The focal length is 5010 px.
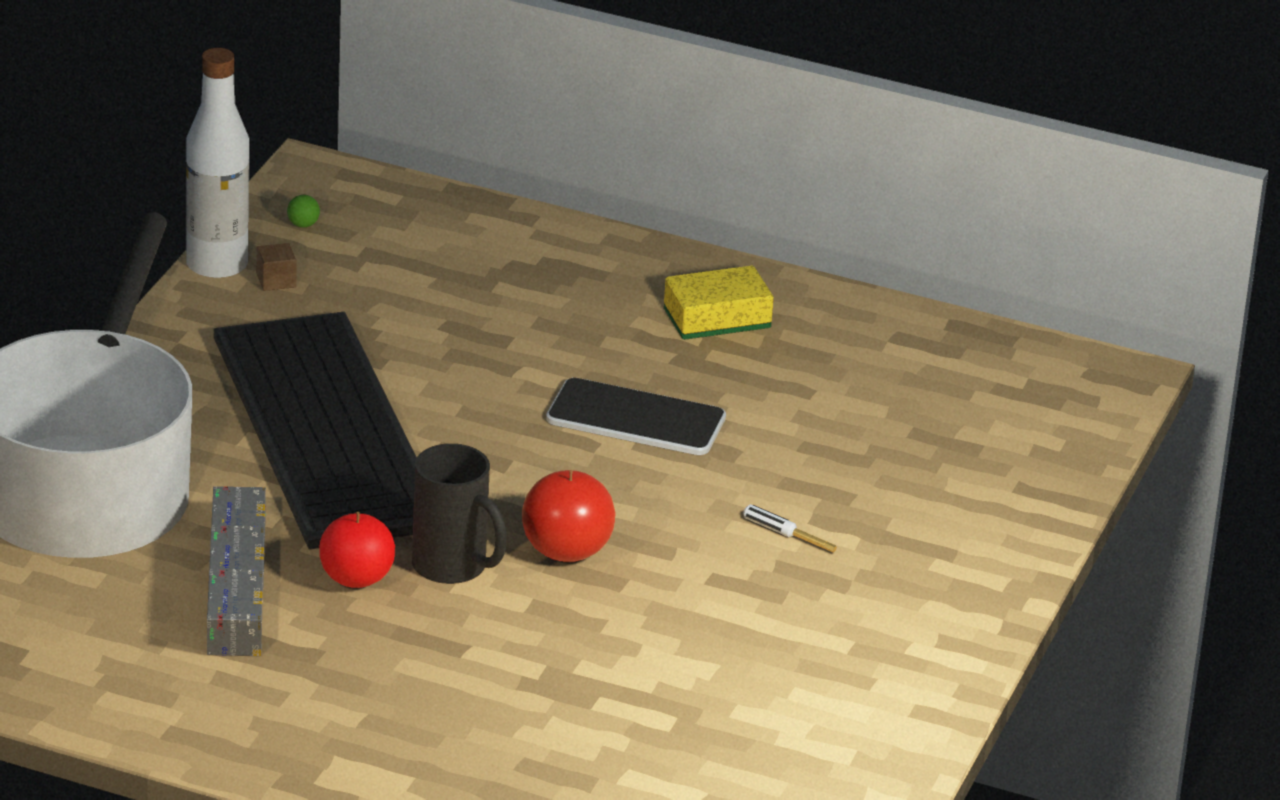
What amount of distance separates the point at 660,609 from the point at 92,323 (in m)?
1.761

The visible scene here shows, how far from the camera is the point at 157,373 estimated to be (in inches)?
179.82

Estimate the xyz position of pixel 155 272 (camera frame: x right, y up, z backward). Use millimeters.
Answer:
(-596, 157, -6158)

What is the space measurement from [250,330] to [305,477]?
0.821ft

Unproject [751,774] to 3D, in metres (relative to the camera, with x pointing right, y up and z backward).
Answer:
(0.095, -0.319, -4.263)

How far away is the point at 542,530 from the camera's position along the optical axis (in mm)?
4468

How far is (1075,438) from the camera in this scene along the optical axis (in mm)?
4716

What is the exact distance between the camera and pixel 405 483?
179.82 inches

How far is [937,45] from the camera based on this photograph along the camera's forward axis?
672.9 cm

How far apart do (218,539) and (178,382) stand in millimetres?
179

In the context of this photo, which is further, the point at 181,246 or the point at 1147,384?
the point at 181,246

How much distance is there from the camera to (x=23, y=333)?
6029mm

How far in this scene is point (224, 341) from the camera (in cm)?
475.4

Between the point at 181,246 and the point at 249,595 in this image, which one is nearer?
the point at 249,595

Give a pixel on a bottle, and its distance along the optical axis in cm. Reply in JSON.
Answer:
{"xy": [217, 175], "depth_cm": 480.9}

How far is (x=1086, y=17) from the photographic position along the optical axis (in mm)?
6815

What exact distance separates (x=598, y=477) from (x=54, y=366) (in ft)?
1.672

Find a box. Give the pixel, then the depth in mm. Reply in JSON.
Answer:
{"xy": [236, 571], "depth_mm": 4401}

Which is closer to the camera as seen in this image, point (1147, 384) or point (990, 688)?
point (990, 688)
